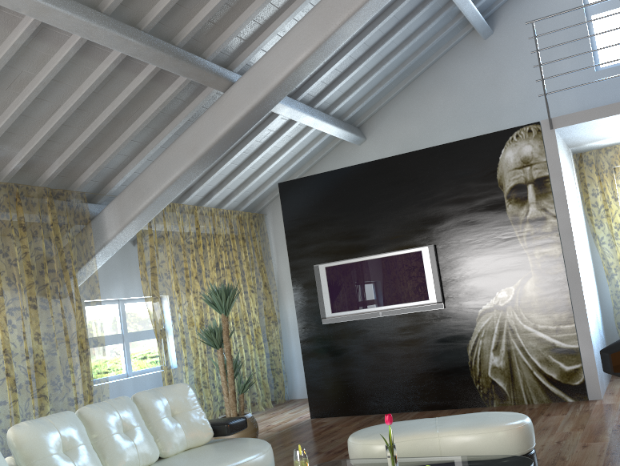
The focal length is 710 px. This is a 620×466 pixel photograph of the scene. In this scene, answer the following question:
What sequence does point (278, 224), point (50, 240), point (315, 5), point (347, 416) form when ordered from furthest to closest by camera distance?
point (50, 240) → point (278, 224) → point (347, 416) → point (315, 5)

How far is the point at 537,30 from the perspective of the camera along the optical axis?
27.5 ft

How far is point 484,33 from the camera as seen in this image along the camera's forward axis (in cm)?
845

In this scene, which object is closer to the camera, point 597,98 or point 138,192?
point 138,192

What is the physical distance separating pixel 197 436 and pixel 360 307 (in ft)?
10.5

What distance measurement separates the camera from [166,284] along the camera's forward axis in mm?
13502

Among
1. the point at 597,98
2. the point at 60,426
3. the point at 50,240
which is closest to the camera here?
the point at 60,426

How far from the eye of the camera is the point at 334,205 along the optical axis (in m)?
7.60

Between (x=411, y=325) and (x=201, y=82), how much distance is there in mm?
3162

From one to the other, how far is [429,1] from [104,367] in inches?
302

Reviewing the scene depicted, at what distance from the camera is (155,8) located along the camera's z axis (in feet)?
17.5

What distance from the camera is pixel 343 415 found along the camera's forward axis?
7463 mm

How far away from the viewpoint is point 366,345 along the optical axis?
7385 millimetres

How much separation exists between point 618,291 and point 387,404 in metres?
6.81

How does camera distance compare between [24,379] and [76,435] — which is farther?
[24,379]

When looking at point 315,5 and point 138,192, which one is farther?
point 138,192

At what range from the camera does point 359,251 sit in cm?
746

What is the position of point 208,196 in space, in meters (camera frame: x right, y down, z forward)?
(-1.24, -0.44, 8.67)

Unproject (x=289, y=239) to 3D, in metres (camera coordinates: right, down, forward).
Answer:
(-0.23, 0.07, 7.82)

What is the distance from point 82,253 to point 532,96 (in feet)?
23.2

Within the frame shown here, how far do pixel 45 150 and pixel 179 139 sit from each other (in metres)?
1.18

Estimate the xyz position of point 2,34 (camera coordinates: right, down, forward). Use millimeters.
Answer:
(-2060, -1332, 4764)

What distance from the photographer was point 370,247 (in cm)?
740
